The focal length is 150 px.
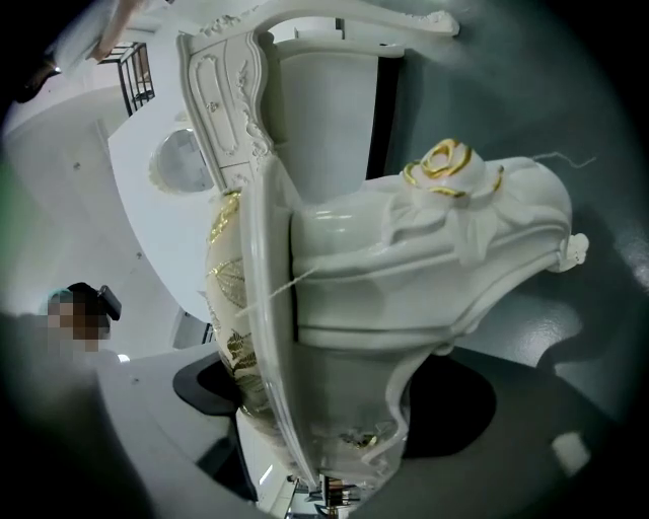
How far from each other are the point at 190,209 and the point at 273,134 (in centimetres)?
89.1

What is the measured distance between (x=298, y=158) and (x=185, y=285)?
2465mm

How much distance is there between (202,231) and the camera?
3.672ft

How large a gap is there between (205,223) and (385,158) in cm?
140.7

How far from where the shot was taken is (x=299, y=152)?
2.371ft

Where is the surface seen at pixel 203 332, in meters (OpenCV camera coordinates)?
(-3.278, 1.850, 3.257)

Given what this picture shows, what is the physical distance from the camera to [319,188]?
901 millimetres

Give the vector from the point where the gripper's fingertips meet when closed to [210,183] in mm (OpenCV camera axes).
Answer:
(-763, -591, 706)

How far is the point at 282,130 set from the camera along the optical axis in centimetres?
61.6

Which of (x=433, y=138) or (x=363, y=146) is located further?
(x=363, y=146)

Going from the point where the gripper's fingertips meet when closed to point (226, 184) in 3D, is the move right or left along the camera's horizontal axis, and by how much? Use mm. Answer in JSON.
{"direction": "left", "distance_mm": 364}

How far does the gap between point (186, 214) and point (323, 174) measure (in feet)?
3.771

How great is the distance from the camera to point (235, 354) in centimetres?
6.4

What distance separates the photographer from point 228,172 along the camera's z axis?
0.445 metres

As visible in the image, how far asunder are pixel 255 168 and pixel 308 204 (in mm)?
563

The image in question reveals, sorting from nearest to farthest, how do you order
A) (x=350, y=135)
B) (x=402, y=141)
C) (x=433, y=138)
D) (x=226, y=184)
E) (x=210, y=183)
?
(x=433, y=138), (x=226, y=184), (x=402, y=141), (x=350, y=135), (x=210, y=183)

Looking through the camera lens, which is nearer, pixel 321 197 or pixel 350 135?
pixel 350 135

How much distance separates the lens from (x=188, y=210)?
3.082 ft

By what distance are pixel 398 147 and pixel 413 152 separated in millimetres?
163

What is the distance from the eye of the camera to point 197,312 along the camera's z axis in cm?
274.6

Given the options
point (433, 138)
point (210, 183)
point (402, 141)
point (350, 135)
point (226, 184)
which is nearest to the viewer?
point (433, 138)

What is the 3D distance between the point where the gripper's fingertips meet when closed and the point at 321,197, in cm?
97.7

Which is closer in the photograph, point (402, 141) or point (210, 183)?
point (402, 141)

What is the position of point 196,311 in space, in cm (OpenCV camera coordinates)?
(-283.8, 104.6, 269.1)

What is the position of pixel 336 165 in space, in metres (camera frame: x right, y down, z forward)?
(0.061, -0.568, 0.791)

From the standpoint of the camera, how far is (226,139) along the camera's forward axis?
0.352 meters
